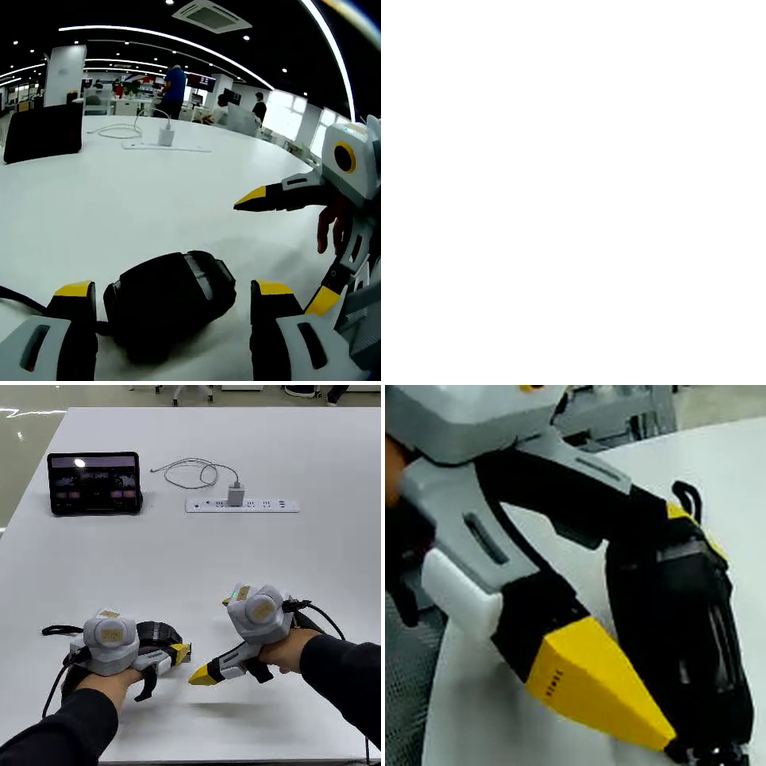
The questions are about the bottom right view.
**Question:** Range to the black tape measure at (693, 638) (inches)? Just the number.
**Answer:** 5.4

**Question:** Range to point (622, 682) (inches)? Just the number.
**Answer:** 4.7

**Question:** Range to point (520, 722) (inches)? Just the number.
**Answer:** 8.6

**Question:** Range to point (472, 440) (inches)? Just the number.
**Answer:** 5.8

**Question:** Range to point (564, 461) (inches)? Just the number.
**Answer:** 7.9

